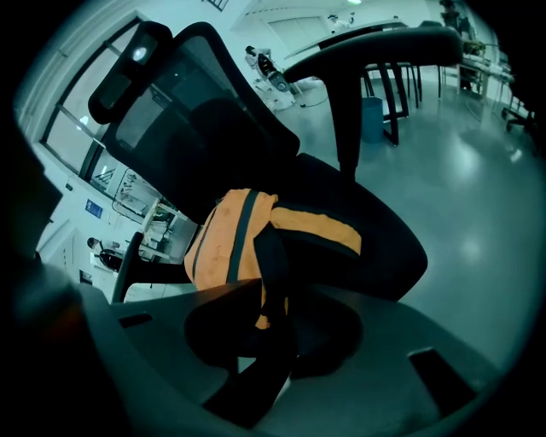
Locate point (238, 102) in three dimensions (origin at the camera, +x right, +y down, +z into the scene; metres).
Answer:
(-0.095, -0.305, 0.277)

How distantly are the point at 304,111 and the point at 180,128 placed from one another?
2.197 meters

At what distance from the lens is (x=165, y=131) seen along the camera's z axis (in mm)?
277

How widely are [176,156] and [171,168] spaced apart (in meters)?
0.043

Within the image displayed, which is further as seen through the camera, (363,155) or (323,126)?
(323,126)

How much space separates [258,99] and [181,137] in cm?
24.7

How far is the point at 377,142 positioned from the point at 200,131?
3.686 feet

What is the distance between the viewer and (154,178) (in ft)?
1.087

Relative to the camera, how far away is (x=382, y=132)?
67.8cm

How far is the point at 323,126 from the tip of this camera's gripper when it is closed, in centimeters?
175.5

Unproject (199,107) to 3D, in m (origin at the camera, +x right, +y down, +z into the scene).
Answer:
(-0.206, -0.299, 0.266)

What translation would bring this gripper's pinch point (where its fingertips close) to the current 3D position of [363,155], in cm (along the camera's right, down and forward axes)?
(65.8, -48.4, 66.3)

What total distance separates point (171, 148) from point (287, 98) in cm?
282.8

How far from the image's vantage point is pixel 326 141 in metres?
1.175

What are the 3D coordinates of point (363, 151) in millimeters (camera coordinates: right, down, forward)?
(661, -473, 783)

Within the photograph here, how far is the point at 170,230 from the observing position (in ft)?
8.614

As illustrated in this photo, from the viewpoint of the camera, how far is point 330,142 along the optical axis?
115.2cm

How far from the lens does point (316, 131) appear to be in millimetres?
1333

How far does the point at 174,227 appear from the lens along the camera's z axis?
2669 millimetres

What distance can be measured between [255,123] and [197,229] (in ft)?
2.084

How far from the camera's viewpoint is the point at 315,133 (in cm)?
132.5
